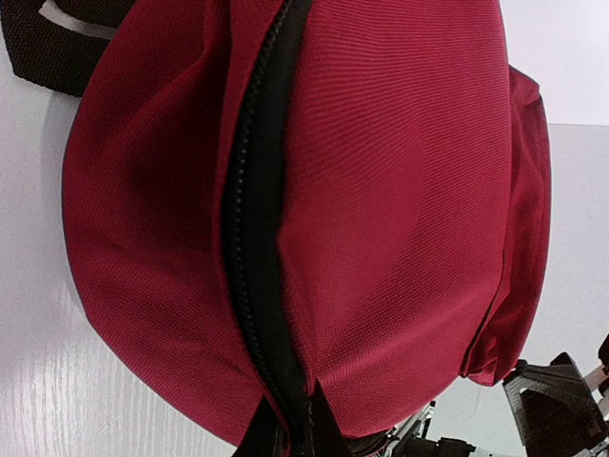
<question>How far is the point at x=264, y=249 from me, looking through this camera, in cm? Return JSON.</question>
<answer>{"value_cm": 6.6}</answer>
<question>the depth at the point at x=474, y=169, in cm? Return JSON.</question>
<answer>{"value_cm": 13.9}</answer>
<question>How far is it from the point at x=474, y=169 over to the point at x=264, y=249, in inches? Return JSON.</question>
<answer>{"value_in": 4.8}</answer>
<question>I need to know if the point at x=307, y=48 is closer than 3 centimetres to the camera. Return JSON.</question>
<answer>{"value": false}</answer>
